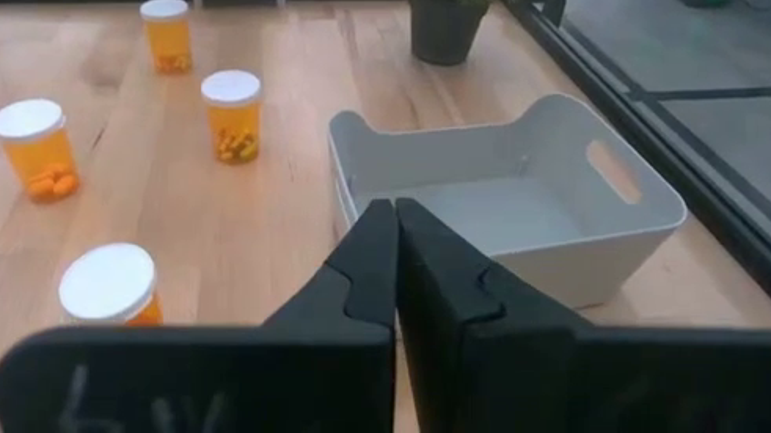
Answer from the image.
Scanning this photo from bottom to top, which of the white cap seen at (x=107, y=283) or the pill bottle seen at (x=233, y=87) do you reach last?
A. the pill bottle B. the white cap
A
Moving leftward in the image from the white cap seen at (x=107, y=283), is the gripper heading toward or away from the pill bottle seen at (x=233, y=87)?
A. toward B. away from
B
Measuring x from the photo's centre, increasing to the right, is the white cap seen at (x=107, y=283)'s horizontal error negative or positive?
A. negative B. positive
A
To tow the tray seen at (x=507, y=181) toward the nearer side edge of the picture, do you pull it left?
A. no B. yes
A
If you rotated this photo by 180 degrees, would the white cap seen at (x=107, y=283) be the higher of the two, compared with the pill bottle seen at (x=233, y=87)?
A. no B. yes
B
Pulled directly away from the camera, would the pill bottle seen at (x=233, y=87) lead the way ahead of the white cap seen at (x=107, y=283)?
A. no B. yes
B
